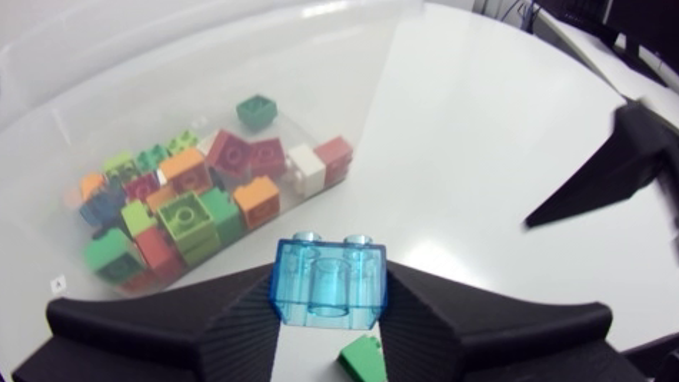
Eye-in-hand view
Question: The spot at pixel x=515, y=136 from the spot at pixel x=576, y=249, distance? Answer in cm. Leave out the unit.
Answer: 16.9

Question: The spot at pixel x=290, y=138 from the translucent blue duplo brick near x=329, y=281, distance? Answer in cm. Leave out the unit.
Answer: 13.3

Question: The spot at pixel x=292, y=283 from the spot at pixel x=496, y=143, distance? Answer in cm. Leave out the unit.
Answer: 35.1

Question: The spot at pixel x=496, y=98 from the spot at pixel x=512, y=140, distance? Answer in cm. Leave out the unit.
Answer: 9.7

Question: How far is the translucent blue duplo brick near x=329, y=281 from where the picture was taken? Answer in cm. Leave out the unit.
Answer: 8.3

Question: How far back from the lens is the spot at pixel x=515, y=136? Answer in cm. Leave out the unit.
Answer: 37.2

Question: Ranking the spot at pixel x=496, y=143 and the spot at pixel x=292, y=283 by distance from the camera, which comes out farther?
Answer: spot at pixel x=496, y=143

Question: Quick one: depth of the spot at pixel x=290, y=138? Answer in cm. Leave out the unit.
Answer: 20.0

